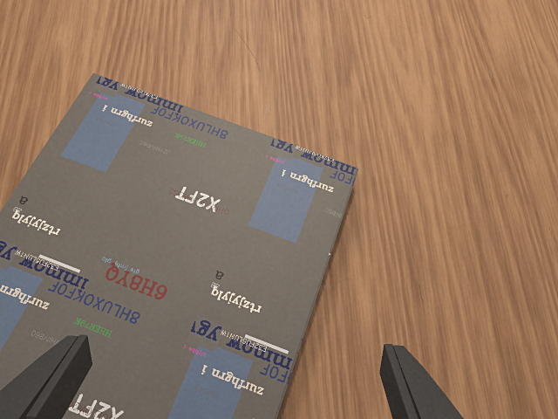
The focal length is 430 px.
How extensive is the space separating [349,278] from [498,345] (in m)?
0.081

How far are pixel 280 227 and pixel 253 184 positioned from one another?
2.7 cm

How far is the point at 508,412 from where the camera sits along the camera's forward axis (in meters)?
0.203

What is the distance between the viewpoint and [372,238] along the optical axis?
230 millimetres

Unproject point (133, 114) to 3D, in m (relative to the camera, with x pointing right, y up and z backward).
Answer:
(-0.078, 0.051, -0.230)

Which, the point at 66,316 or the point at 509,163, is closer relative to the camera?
the point at 66,316

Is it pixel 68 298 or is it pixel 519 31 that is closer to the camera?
pixel 68 298

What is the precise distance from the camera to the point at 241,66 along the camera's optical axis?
0.265 meters

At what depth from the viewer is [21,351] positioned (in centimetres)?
18.3

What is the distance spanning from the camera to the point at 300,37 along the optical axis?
0.277 metres

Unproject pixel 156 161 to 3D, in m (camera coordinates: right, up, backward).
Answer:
(-0.063, 0.024, -0.220)

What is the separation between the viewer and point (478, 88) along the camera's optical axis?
0.273 m

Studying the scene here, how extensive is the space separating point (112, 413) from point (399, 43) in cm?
26.5

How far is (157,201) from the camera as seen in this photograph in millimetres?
213

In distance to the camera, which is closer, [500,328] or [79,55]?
[500,328]

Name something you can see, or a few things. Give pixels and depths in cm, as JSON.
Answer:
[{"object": "book", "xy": [166, 257], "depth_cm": 20.3}]

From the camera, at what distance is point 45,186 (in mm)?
211

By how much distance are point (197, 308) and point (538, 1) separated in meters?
0.314
